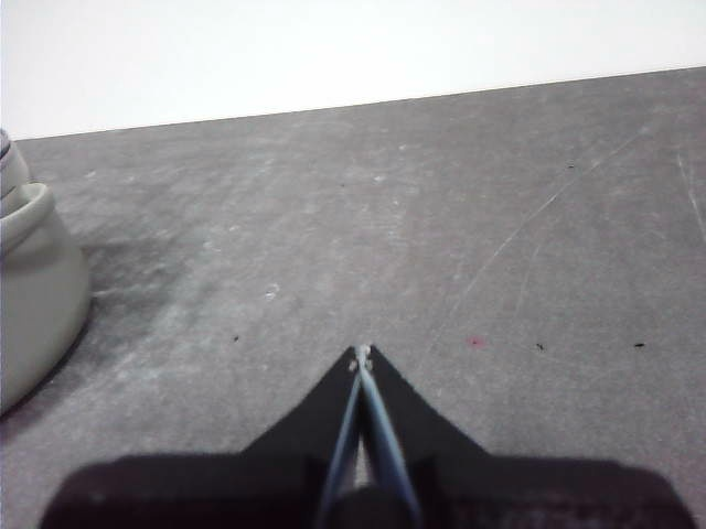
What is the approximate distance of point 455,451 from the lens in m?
0.08

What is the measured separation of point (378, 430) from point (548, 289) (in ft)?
0.88

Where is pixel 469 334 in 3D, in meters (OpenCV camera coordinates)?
(0.067, 0.044, 0.308)

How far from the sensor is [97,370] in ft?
1.09

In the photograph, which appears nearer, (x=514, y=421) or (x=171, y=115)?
(x=514, y=421)

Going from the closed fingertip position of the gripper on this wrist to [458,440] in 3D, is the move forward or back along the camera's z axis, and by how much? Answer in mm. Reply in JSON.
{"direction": "back", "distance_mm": 49}

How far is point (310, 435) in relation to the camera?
0.08 m

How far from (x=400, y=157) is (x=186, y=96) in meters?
0.42

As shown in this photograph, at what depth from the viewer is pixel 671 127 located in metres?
0.52

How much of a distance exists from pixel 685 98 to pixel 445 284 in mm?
437

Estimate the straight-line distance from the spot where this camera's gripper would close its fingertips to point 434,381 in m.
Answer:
0.16

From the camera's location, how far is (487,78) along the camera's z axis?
28.17 inches

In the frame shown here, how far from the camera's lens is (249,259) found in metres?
0.42

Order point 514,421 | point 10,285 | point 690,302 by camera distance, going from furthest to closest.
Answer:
point 690,302
point 10,285
point 514,421

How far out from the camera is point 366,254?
0.40 metres

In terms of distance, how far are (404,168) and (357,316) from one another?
0.800ft

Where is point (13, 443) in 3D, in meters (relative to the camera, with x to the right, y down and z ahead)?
(-0.203, 0.105, 0.289)

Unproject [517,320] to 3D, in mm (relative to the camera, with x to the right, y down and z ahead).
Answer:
(97, 36, 311)

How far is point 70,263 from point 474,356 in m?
0.27

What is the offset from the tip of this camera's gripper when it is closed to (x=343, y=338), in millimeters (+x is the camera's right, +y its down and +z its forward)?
(-12, 24, 189)

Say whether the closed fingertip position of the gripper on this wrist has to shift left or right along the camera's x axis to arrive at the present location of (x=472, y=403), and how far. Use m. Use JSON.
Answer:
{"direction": "right", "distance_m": 0.059}

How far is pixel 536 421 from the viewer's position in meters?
0.25

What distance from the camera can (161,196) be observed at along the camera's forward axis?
0.57m

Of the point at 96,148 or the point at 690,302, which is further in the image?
the point at 96,148

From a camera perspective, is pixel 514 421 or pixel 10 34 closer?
pixel 514 421

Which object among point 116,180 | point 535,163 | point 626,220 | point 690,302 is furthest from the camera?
point 116,180

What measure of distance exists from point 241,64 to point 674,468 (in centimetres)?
73.6
